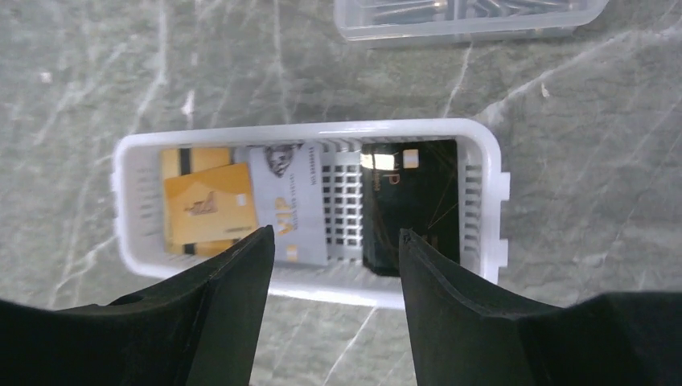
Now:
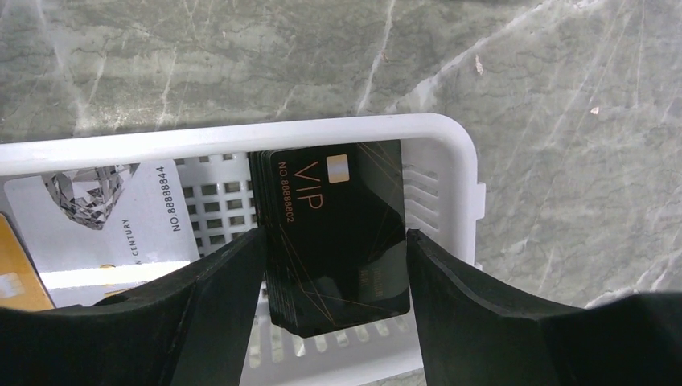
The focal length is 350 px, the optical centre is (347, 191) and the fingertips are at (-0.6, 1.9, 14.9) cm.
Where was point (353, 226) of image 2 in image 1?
[417, 198]
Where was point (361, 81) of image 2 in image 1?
[442, 105]
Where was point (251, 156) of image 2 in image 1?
[362, 148]
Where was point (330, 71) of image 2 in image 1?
[421, 99]
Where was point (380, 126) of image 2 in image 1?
[435, 126]
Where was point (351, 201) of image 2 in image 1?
[417, 181]
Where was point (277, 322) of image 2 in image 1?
[365, 264]
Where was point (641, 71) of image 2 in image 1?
out of view
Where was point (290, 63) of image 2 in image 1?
[395, 94]
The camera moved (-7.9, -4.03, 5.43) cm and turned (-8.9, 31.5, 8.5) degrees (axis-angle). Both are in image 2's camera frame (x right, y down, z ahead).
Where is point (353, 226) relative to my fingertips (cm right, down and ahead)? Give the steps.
In image 1: (417, 198)
Lens distortion: small
Without the rotation = (417, 198) rotated by (8.9, -31.5, -8.5) degrees = (214, 145)
Shift in x = 214 − 353 = -139 px
Pixels from centre = 214 − 347 = -133 px
Depth = (focal length × move right − pixels from centre × move ahead) / shift = (350 × (-7.9) − (-133) × 5.43) / (-139) = (-2765 − (-722.19)) / (-139) = -2042.81 / (-139) = 14.7 cm
Right of the camera = (x − centre x) × depth / focal length = (353 − 347) × 14.7 / 350 = 0.3 cm
Down from the camera = (y − centre y) × depth / focal length = (226 − 191) × 14.7 / 350 = 1.5 cm
From the fingertips = (right, down, depth) − fingertips = (0.3, 1.5, 14.7) − (-0.6, 1.9, 14.9) = (0.9, -0.4, -0.2) cm
Is that point where the fingertips would close? yes
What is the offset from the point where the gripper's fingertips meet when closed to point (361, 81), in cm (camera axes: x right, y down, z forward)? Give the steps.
In image 1: (442, 105)
Lens distortion: small
Without the rotation = (442, 105) rotated by (8.9, -31.5, -8.5) degrees = (225, 42)
Shift in x = 225 − 361 = -136 px
Pixels from centre = 225 − 347 = -122 px
Depth = (focal length × move right − pixels from centre × move ahead) / shift = (350 × (-7.9) − (-122) × 5.43) / (-136) = (-2765 − (-662.46)) / (-136) = -2102.54 / (-136) = 15.5 cm
Right of the camera = (x − centre x) × depth / focal length = (361 − 347) × 15.5 / 350 = 0.6 cm
Down from the camera = (y − centre y) × depth / focal length = (81 − 191) × 15.5 / 350 = -4.9 cm
From the fingertips = (right, down, depth) − fingertips = (0.6, -4.9, 15.5) − (-0.6, 1.9, 14.9) = (1.2, -6.8, 0.6) cm
Is that point where the fingertips would close? no
